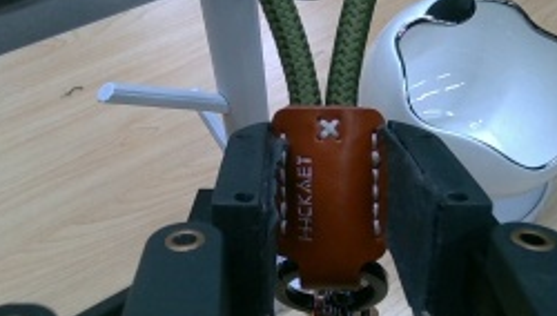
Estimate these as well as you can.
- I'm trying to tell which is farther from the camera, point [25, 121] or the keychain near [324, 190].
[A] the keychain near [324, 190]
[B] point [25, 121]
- B
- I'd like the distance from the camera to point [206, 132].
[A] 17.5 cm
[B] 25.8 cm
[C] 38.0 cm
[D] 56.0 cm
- C
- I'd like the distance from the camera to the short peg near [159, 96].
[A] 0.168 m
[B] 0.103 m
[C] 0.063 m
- A
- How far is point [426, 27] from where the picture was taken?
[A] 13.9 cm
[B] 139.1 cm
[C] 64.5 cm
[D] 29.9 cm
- D
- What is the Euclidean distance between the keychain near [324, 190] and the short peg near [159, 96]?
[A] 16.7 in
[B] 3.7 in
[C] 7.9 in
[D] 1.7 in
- B
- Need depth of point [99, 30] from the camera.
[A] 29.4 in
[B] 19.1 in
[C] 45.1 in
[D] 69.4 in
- B
